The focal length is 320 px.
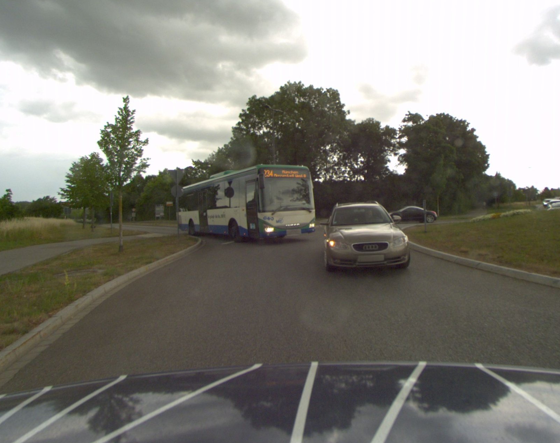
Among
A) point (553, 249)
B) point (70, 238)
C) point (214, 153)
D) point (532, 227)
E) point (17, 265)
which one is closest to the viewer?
point (553, 249)

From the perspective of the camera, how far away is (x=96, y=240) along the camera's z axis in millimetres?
19876

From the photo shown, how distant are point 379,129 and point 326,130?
283 inches

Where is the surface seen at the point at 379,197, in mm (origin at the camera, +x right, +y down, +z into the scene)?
(12010, -2882, 36604)

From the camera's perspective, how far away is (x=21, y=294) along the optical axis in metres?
6.90

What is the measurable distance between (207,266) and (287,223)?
3.87 m

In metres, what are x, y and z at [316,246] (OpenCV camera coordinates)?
(1.42, 0.89, 11.80)

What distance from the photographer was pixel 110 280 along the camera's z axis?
7.58 m

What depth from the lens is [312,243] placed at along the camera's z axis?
42.9 ft

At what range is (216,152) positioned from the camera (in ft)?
185

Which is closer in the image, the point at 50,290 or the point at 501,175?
the point at 50,290

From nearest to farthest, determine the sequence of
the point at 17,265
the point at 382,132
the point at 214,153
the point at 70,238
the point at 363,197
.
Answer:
1. the point at 17,265
2. the point at 70,238
3. the point at 363,197
4. the point at 382,132
5. the point at 214,153

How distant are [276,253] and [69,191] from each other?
71.4 feet

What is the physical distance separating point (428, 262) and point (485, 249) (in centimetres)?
198

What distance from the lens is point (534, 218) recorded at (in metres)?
11.0

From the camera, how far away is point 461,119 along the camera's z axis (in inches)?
1639

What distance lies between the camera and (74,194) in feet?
101

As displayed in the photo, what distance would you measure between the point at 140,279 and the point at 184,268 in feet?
4.02

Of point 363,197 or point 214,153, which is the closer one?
point 363,197

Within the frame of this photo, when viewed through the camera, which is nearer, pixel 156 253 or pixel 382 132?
pixel 156 253

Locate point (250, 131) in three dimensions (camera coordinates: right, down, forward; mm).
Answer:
(-3313, -10933, 38481)

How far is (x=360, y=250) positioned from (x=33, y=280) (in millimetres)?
7529

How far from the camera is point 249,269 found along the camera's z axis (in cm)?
842
